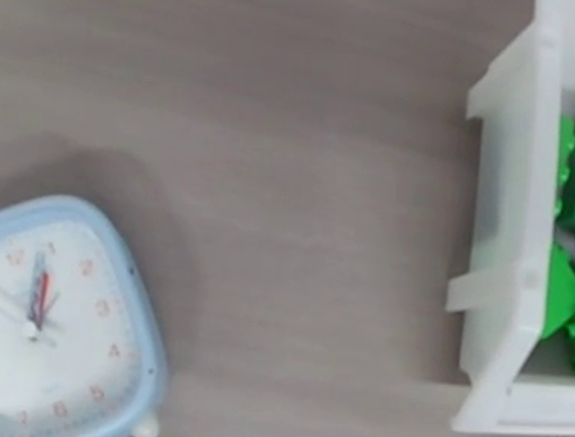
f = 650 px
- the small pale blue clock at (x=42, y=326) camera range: 219 millimeters
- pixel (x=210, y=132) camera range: 276 millimeters
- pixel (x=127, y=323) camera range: 219 millimeters
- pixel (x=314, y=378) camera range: 261 millimeters
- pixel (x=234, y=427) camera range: 253 millimeters
